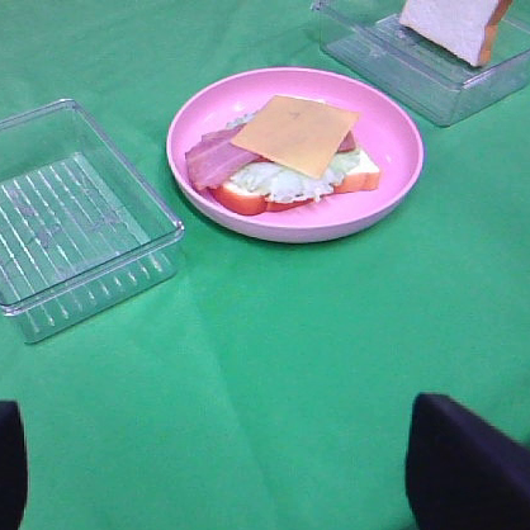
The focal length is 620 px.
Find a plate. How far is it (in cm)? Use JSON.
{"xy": [387, 133], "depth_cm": 54.6}
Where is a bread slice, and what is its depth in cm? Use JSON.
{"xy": [460, 25], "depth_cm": 62.8}
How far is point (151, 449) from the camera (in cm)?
37.8
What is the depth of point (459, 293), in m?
0.453
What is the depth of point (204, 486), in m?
0.363
